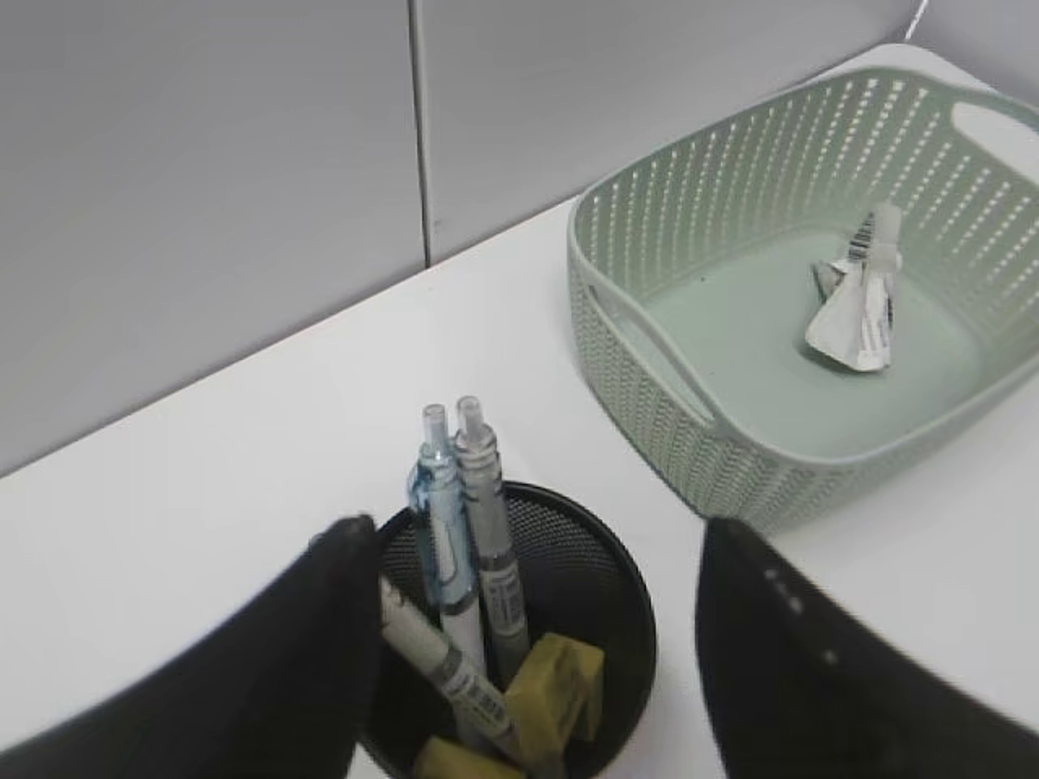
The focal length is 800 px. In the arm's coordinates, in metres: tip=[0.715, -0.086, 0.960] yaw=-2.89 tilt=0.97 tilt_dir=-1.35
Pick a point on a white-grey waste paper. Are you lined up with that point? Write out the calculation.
White-grey waste paper: pixel (849, 328)
Spot straight below the gripper: (506, 740)
Error right in the picture ~ 0.153 m
Error up in the picture ~ 0.183 m
Picture right, in the arm's axes = (cos(yaw), sin(yaw)) = (cos(-2.89), sin(-2.89)) = (-0.969, -0.249)
Picture up, in the arm's axes = (-sin(yaw), cos(yaw)) = (0.249, -0.969)
Move = error right * picture right + error up * picture up = 0.153 * (-0.969, -0.249) + 0.183 * (0.249, -0.969) = (-0.103, -0.215) m
New position = tip + move = (0.715, -0.086) + (-0.103, -0.215) = (0.612, -0.301) m
Distance to move = sqrt((-0.103)**2 + (-0.215)**2) = 0.238 m
Lined up (within 0.02 m)? 0.238 >= 0.02, so no
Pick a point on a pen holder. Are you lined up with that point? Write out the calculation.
Pen holder: pixel (586, 593)
Spot straight below the gripper: (506, 740)
Error right in the picture ~ 0.021 m
Error up in the picture ~ 0.036 m
Picture right, in the arm's axes = (cos(yaw), sin(yaw)) = (cos(-2.89), sin(-2.89)) = (-0.969, -0.249)
Picture up, in the arm's axes = (-sin(yaw), cos(yaw)) = (0.249, -0.969)
Move = error right * picture right + error up * picture up = 0.021 * (-0.969, -0.249) + 0.036 * (0.249, -0.969) = (-0.011, -0.040) m
New position = tip + move = (0.715, -0.086) + (-0.011, -0.040) = (0.704, -0.126) m
Distance to move = sqrt((-0.011)**2 + (-0.040)**2) = 0.041 m
Lined up (within 0.02 m)? 0.041 >= 0.02, so no
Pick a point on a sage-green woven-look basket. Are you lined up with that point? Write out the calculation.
Sage-green woven-look basket: pixel (698, 244)
Spot straight below the gripper: (506, 740)
Error right in the picture ~ 0.090 m
Error up in the picture ~ 0.230 m
Picture right, in the arm's axes = (cos(yaw), sin(yaw)) = (cos(-2.89), sin(-2.89)) = (-0.969, -0.249)
Picture up, in the arm's axes = (-sin(yaw), cos(yaw)) = (0.249, -0.969)
Move = error right * picture right + error up * picture up = 0.090 * (-0.969, -0.249) + 0.230 * (0.249, -0.969) = (-0.030, -0.245) m
New position = tip + move = (0.715, -0.086) + (-0.030, -0.245) = (0.685, -0.331) m
Distance to move = sqrt((-0.030)**2 + (-0.245)**2) = 0.247 m
Lined up (within 0.02 m)? 0.247 >= 0.02, so no
